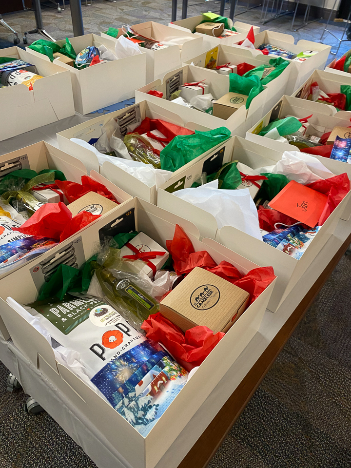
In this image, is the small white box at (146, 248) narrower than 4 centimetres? no
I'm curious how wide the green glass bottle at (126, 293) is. I'd put it at 4.8 centimetres.
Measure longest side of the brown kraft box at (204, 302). Around 14.0 centimetres long.
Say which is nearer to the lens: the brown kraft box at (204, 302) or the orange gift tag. The brown kraft box is closest.
